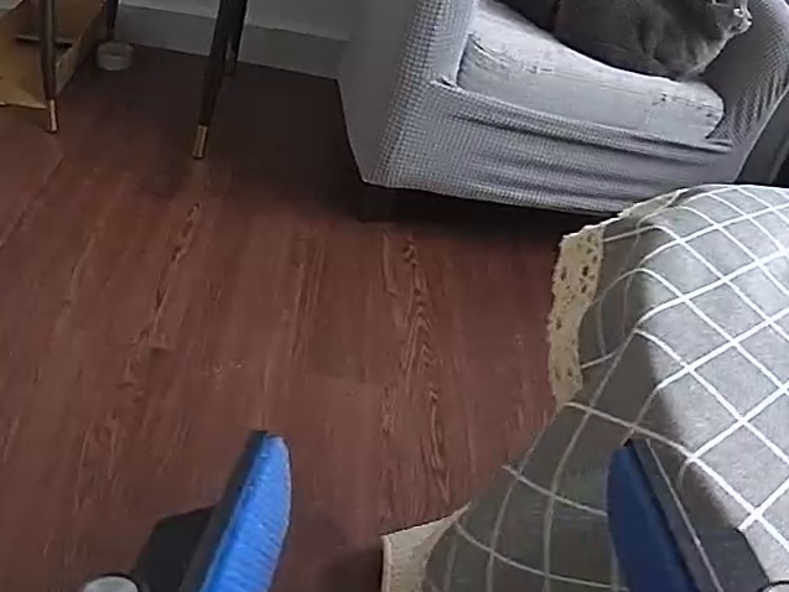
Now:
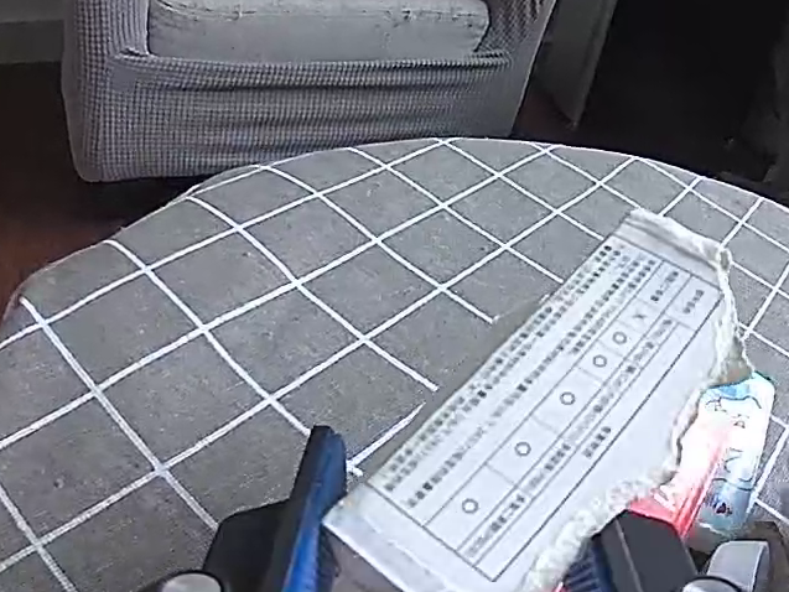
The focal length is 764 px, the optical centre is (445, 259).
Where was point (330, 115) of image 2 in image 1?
[587, 168]
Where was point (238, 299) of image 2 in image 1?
[767, 252]
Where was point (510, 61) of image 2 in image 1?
[732, 151]
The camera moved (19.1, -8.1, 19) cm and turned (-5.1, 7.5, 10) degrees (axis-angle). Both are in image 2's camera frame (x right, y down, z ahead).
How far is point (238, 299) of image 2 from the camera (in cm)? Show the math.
Same point in image 1: (767, 252)
Lens distortion: too large to triangulate
Depth by eye ≈ 23.9 cm
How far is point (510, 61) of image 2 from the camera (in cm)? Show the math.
Same point in image 1: (732, 151)
Lens distortion: too large to triangulate
Depth by eye ≈ 110.0 cm
